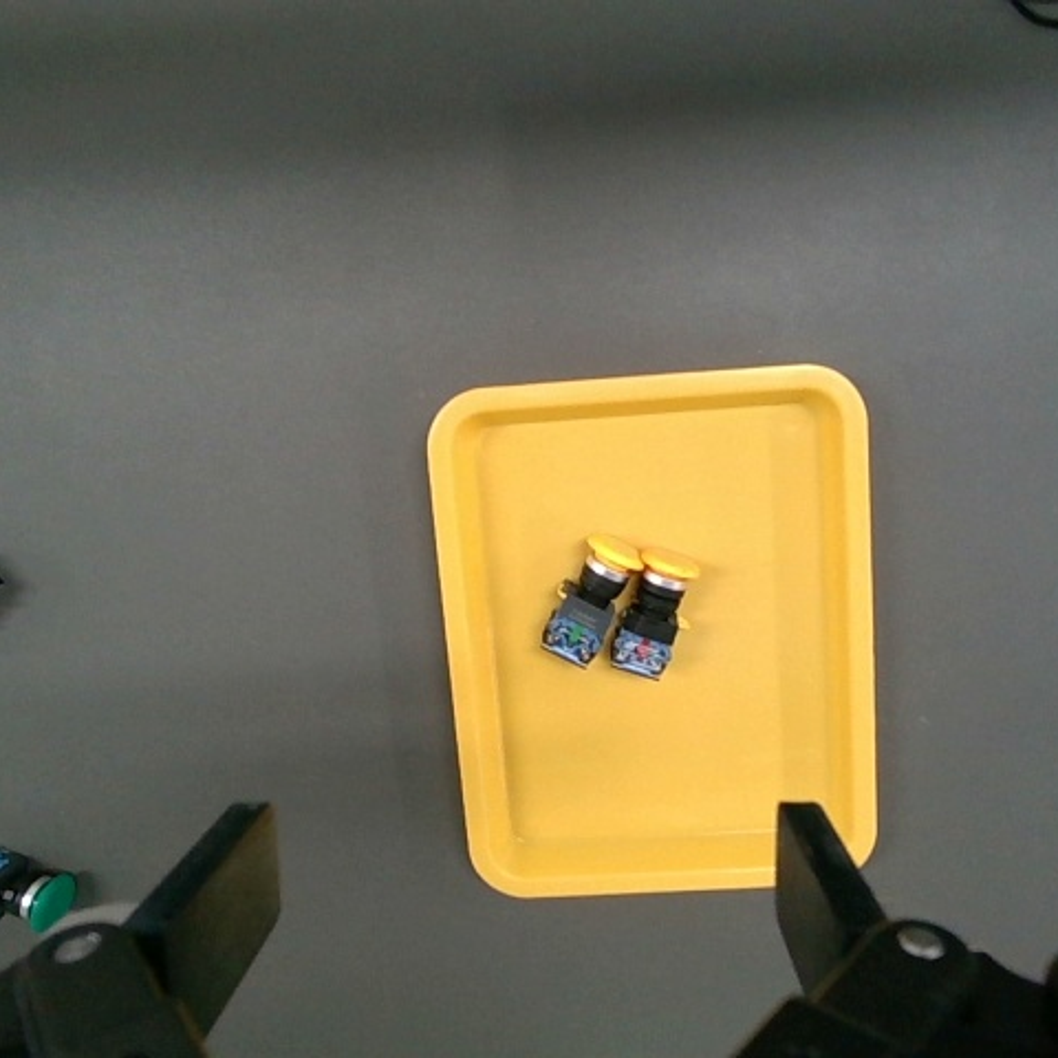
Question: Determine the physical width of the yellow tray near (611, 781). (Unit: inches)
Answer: approx. 10.4 in

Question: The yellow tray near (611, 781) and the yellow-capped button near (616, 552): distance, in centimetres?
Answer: approx. 16.5 cm

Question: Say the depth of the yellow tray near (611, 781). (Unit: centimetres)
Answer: approx. 57.5 cm

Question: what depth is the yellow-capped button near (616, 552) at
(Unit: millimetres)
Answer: approx. 521 mm

